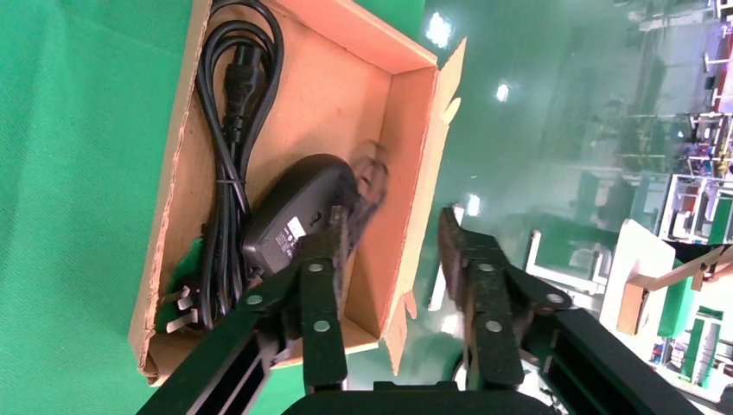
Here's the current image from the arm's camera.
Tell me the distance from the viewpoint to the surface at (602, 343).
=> 0.087 m.
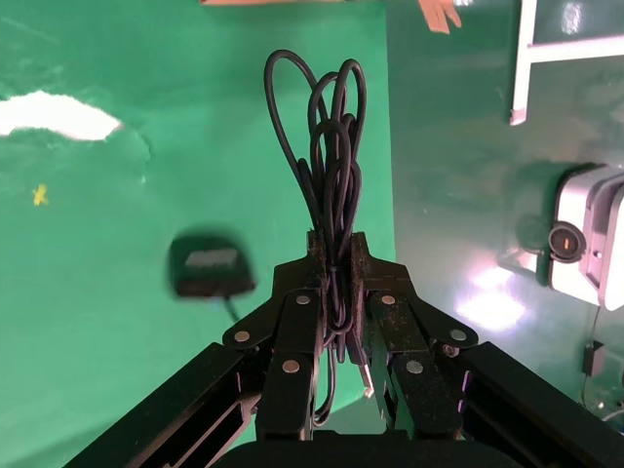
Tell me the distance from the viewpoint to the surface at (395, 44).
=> 0.481 m.
